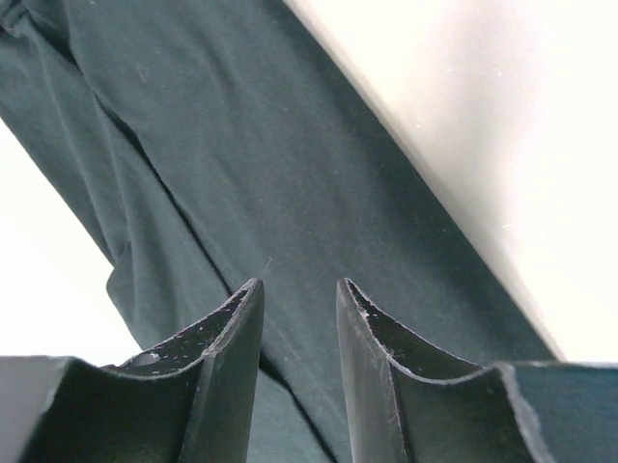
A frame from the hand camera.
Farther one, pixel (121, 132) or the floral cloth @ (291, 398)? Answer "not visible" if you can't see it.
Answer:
not visible
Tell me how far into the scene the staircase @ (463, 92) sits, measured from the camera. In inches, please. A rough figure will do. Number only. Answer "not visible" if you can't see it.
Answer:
not visible
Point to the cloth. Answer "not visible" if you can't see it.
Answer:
(270, 173)
